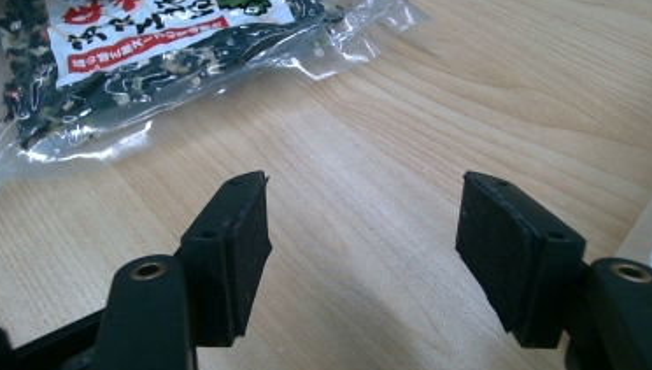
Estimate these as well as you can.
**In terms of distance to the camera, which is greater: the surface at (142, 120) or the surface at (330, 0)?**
the surface at (330, 0)

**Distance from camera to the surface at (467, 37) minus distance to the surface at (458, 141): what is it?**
3.9 centimetres

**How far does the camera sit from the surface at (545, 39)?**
21.2 centimetres

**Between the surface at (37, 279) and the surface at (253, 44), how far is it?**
13.3 centimetres

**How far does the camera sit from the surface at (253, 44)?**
18.4 centimetres

